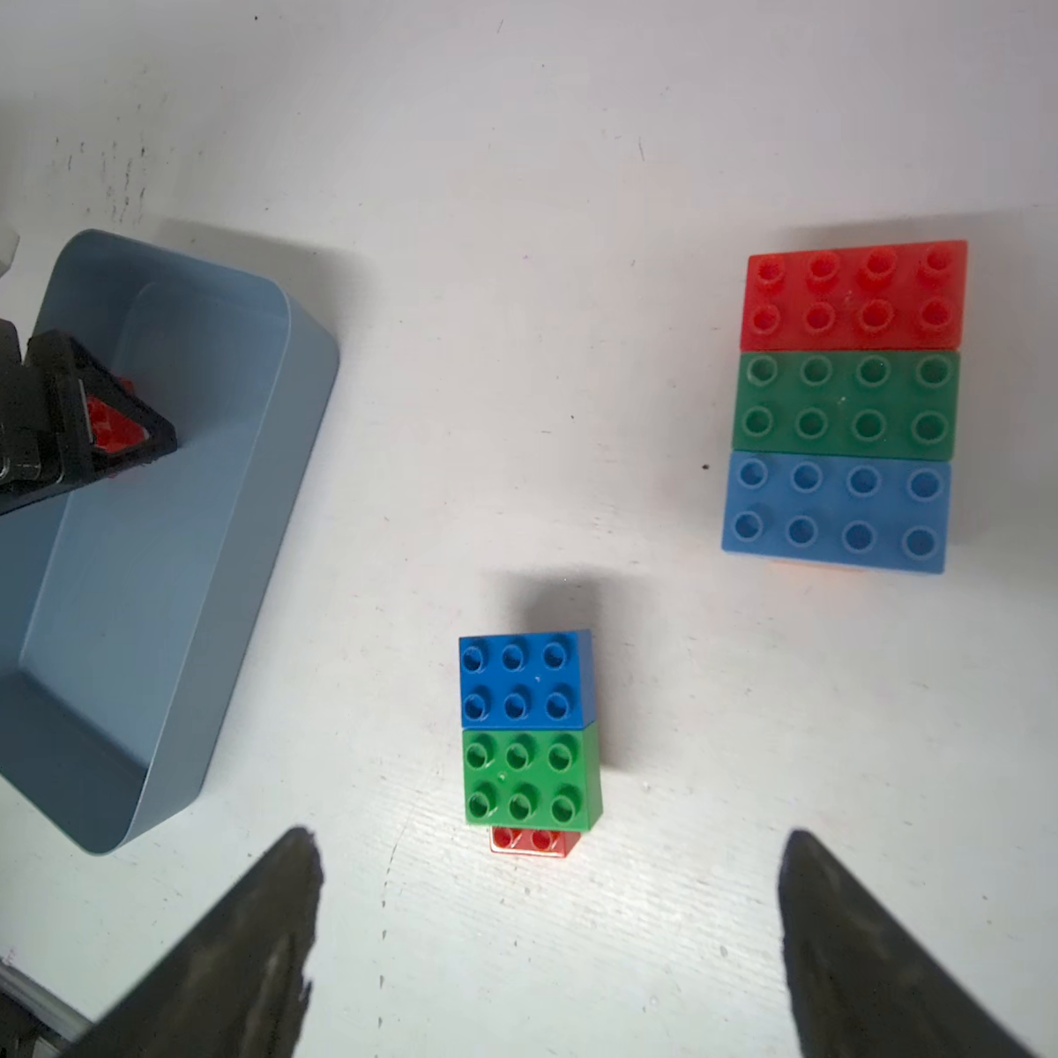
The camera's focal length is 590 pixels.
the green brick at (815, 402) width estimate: 3cm
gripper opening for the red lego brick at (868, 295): 3cm
